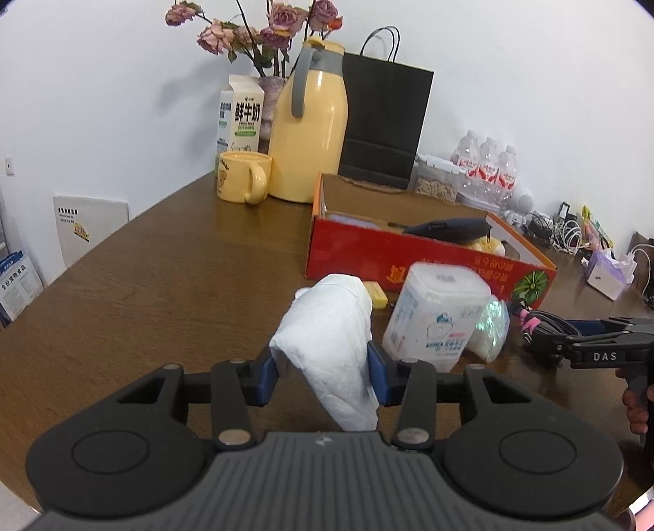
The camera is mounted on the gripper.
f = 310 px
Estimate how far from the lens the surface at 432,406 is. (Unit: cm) 7.1
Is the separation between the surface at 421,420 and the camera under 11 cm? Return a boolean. True
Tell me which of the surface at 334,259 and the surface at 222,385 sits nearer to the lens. surface at 222,385
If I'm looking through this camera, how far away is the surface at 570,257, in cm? 68.4
